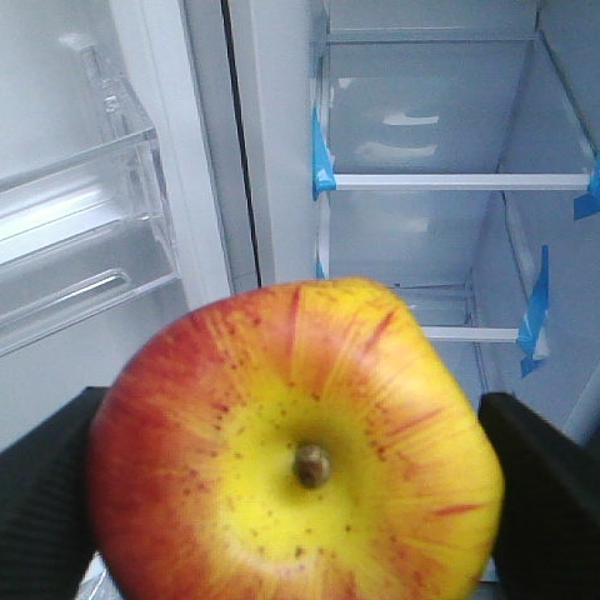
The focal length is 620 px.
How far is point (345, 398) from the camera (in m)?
0.094
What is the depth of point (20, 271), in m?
0.300
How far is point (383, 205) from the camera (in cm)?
107.0
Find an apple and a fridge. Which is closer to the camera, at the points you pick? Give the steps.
Apple: at (290, 449), depth ≈ 9.5 cm
Fridge: at (243, 119), depth ≈ 38.7 cm
Depths: 9.5 < 38.7
Closer to the camera: apple
